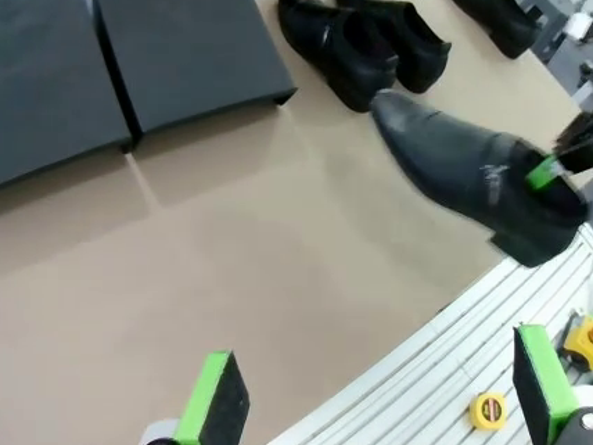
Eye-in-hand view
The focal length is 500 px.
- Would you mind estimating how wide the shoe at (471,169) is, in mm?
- Just about 98mm.
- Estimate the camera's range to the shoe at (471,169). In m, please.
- Maybe 0.514m.
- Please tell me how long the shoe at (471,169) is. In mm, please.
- It's 273mm long.
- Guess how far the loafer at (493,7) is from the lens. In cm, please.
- 100.3cm, roughly.
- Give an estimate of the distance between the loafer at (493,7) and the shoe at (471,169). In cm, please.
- About 64.4cm, straight-line.
